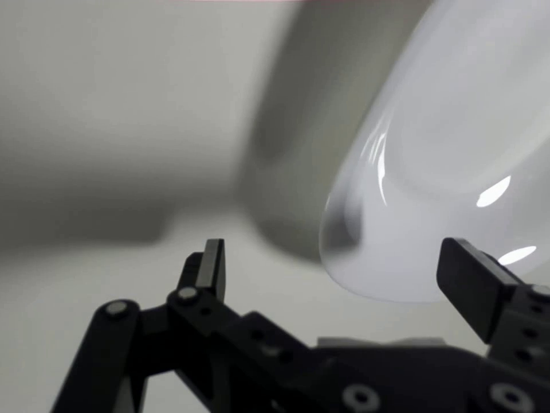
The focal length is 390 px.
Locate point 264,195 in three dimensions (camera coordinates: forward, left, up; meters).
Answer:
(0.176, 0.005, 0.005)

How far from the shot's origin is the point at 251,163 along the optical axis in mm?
162

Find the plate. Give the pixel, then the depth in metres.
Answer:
(486, 115), 0.196 metres

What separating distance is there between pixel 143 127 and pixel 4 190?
0.052m

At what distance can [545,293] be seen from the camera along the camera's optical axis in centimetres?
11.5

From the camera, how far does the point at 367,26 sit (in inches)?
5.66

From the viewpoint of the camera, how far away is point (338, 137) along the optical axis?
0.562 ft

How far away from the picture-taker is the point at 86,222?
149 mm

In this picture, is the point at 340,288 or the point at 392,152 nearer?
the point at 392,152

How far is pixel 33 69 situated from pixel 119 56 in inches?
0.96

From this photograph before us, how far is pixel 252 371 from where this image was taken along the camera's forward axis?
0.082 m

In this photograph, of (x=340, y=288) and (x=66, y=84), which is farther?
(x=340, y=288)

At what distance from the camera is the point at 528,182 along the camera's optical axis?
0.239m

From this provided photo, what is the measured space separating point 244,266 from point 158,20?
124 millimetres

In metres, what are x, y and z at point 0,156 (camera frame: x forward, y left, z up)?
(0.121, 0.088, 0.016)

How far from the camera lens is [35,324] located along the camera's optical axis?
0.171 m

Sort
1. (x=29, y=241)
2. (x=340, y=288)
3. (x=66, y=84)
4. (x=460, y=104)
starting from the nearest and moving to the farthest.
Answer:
(x=66, y=84), (x=29, y=241), (x=460, y=104), (x=340, y=288)
